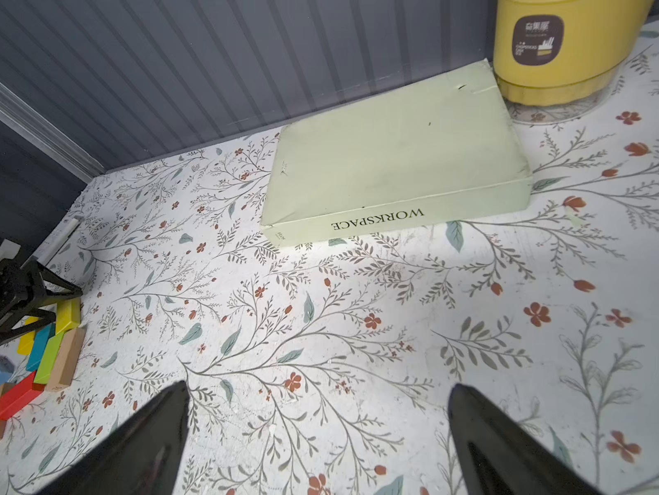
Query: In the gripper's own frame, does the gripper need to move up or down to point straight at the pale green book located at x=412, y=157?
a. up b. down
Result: a
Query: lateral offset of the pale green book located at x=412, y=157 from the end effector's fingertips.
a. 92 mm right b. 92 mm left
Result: a
